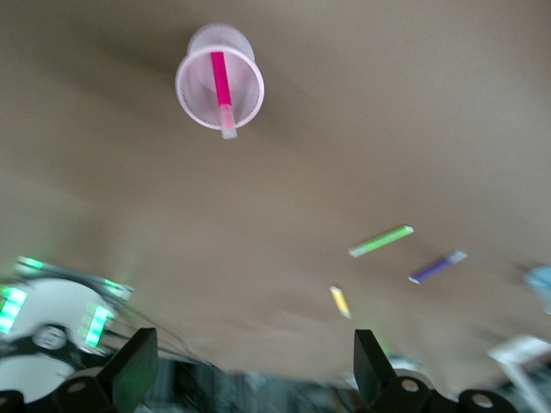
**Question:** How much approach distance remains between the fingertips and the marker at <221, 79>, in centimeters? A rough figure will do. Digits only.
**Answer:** 23

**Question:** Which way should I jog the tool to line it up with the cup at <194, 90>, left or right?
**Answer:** left

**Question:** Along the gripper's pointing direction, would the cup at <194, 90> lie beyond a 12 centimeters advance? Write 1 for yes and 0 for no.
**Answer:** 1

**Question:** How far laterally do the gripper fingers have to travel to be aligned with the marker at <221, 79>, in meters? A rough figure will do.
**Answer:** 0.05 left

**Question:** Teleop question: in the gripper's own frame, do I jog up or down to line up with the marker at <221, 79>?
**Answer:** up

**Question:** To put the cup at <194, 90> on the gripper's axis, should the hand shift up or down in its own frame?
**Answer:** up

